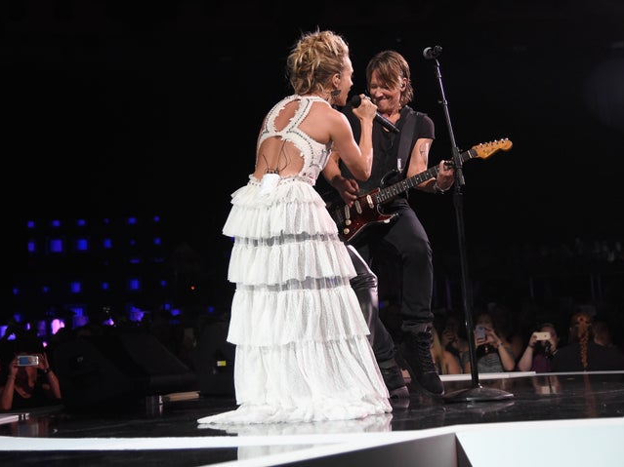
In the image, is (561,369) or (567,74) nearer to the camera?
(561,369)

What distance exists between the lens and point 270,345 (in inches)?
213

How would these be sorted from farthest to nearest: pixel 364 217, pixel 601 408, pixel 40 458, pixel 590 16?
pixel 590 16 > pixel 364 217 > pixel 601 408 > pixel 40 458

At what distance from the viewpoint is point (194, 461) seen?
136 inches

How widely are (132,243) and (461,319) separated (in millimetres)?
13220

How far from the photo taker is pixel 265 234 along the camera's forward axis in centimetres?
557

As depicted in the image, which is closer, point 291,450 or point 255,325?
point 291,450

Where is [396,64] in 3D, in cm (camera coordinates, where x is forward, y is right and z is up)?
(739, 41, 81)

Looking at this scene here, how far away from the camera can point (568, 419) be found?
13.3ft

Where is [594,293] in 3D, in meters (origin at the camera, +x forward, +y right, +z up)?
(25.25, 4.62, -0.99)

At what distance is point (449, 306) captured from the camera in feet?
82.1

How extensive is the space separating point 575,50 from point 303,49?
1124cm

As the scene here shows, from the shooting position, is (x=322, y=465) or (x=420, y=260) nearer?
(x=322, y=465)

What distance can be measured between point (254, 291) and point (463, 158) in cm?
132

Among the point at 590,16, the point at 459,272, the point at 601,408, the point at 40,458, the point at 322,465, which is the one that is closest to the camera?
the point at 322,465

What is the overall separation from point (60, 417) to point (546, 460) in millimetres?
3520

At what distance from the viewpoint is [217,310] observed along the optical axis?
817 inches

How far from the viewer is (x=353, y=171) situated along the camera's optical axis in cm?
598

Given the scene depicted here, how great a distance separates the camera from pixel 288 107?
5890mm

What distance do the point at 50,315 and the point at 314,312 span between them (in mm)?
18600

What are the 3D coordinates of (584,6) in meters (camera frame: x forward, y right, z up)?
(15.43, 2.73, 2.28)

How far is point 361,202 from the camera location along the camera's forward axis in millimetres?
6884

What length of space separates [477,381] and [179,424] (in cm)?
126
